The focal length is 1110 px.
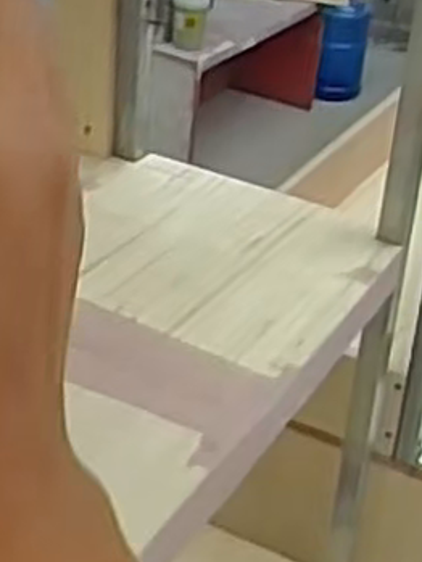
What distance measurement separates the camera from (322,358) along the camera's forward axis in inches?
32.48

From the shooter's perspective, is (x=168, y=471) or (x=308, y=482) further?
(x=308, y=482)

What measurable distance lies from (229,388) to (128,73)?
1.206 feet

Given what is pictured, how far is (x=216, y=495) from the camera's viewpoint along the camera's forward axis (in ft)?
2.411

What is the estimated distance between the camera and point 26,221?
24.0cm

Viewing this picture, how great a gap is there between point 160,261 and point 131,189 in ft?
0.409

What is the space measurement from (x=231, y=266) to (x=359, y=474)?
0.306 m

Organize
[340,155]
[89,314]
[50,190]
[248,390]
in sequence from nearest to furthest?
1. [50,190]
2. [248,390]
3. [89,314]
4. [340,155]

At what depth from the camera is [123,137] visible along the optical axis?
1053mm

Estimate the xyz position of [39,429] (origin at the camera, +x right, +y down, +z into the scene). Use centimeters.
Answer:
(-3.8, 3.3, 25.0)

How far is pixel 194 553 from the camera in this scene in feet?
3.818

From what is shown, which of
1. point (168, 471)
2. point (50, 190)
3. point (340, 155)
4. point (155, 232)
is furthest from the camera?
point (340, 155)

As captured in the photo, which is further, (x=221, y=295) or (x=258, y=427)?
(x=221, y=295)

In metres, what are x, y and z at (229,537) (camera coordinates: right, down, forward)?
(0.020, 0.269, 1.183)

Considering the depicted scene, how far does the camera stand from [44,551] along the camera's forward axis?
249 millimetres

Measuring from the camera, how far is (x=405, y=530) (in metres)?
1.216

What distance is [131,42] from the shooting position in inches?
39.33

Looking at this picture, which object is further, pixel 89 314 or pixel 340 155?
pixel 340 155

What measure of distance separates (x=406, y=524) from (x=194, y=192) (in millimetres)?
467

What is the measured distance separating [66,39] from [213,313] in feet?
1.065

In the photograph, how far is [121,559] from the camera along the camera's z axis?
271 millimetres

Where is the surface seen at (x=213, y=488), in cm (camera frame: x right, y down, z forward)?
(0.2, 13.4, 72.5)
